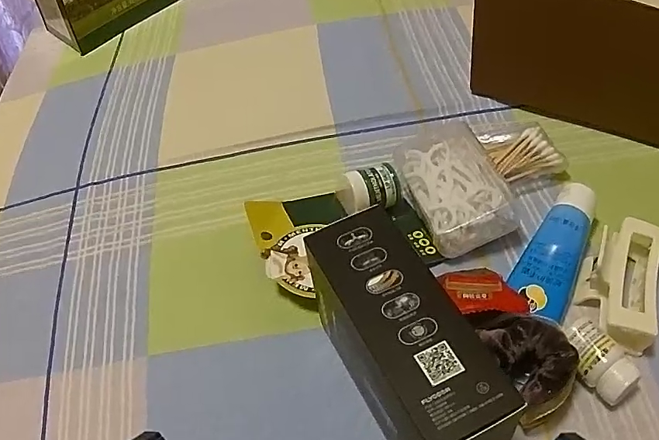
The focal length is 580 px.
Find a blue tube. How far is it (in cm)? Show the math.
Position in the image: (546, 275)
Edges: (530, 239), (582, 258)
Span in pixels = sqrt((582 - 530)^2 + (258 - 239)^2) = 55 px
Physical span: about 3.4 cm
Depth = focal length * physical span / span in pixels = 580 * 3.4 / 55 = 35.9 cm
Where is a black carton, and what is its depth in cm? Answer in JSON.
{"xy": [442, 400], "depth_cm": 22.7}
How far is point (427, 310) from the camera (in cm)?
25.1
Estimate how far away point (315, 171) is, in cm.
42.3
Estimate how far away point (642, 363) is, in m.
0.315
